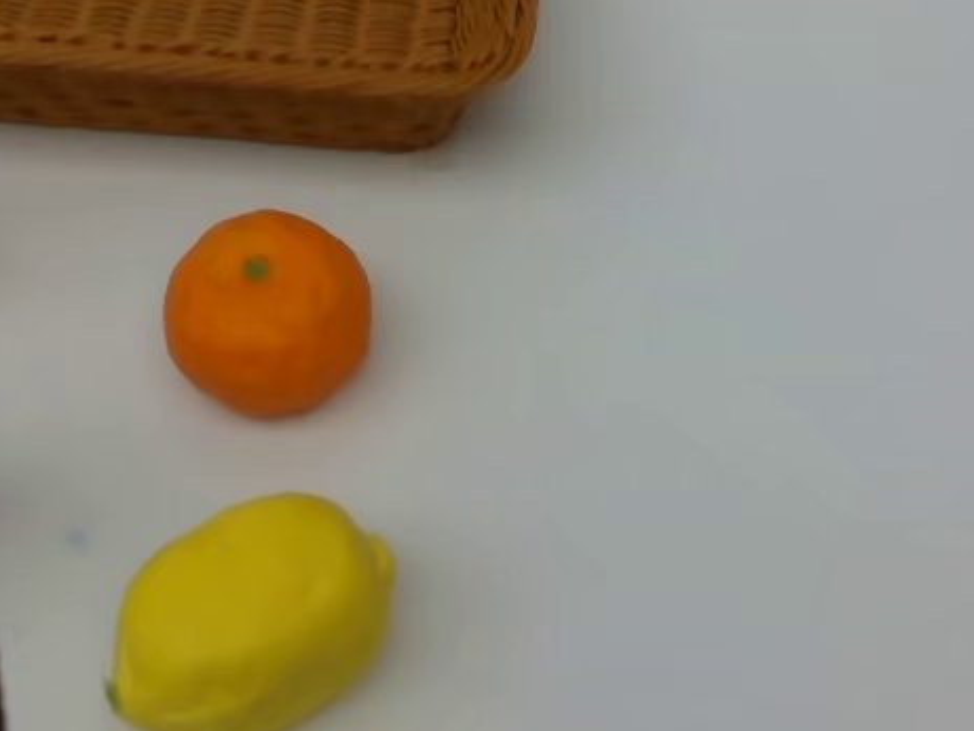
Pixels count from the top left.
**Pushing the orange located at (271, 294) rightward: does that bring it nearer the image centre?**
yes

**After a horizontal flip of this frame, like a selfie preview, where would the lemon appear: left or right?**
right

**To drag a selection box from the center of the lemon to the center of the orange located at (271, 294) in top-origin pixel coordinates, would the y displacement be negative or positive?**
negative

